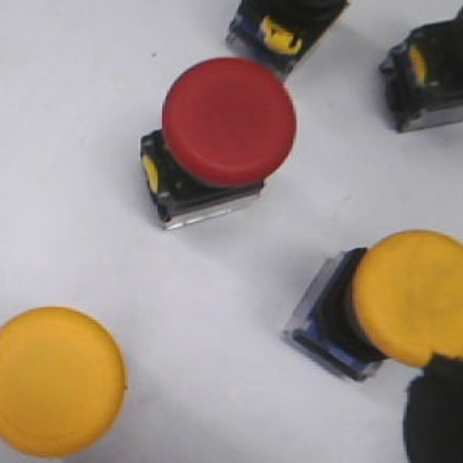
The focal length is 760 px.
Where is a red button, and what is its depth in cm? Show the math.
Location: (228, 119)
Edges: (162, 122), (295, 122)
Apparent span = 295 − 162 = 133 px
Physical span ≈ 3.7 cm
Depth = focal length × physical span / apparent span = 760 × 3.7 / 133 = 21.1 cm
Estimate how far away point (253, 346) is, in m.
0.277
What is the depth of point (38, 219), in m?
0.280
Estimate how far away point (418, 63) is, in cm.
26.3
